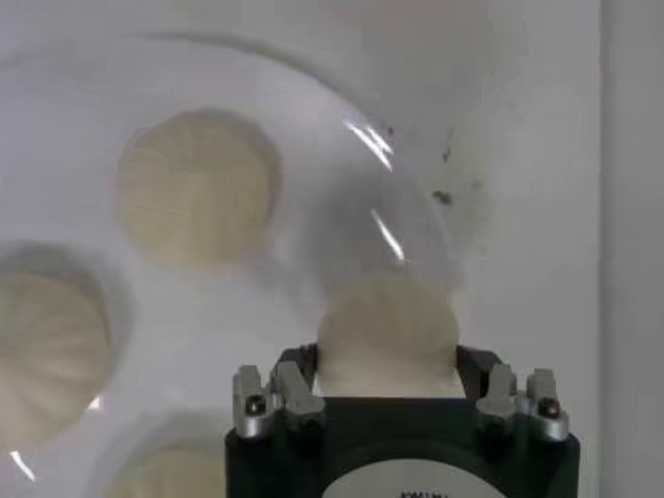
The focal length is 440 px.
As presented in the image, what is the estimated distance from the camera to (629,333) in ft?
1.125

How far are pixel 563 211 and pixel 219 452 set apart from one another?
30.3cm

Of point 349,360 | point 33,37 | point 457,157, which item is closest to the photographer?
point 349,360

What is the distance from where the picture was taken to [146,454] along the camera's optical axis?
249 millimetres

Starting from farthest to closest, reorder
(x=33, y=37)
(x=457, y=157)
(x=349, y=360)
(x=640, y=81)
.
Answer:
(x=640, y=81), (x=457, y=157), (x=33, y=37), (x=349, y=360)

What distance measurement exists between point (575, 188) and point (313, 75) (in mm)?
228

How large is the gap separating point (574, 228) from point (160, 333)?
0.313 meters

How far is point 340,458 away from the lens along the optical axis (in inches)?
5.41

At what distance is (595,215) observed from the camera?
0.352 meters

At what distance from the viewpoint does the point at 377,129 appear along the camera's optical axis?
0.999 ft

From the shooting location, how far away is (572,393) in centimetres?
33.2

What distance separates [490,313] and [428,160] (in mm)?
121

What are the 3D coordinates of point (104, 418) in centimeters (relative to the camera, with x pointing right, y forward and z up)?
(-12.1, 24.5, -9.1)

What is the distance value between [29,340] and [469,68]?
33.1cm

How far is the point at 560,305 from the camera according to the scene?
336 mm

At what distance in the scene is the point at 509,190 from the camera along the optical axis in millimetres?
331

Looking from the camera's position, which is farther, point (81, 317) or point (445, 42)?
point (445, 42)

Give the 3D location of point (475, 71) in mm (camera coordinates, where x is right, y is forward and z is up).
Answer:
(110, 330, 136)

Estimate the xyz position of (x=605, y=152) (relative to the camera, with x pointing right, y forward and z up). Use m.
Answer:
(0.234, 0.360, 0.083)

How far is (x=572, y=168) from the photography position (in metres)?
0.349

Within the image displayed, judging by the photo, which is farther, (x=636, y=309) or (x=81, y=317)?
(x=636, y=309)

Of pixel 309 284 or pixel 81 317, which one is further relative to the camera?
pixel 309 284

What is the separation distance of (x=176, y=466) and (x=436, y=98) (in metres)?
0.291
